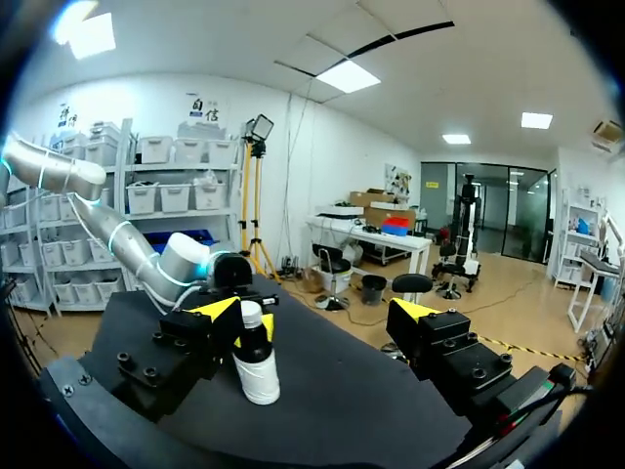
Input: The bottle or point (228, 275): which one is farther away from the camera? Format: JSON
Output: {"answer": "point (228, 275)"}
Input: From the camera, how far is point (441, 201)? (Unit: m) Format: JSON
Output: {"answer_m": 4.64}
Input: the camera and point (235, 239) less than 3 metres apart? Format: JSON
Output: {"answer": true}
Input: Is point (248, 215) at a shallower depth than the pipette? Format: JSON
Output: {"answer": null}
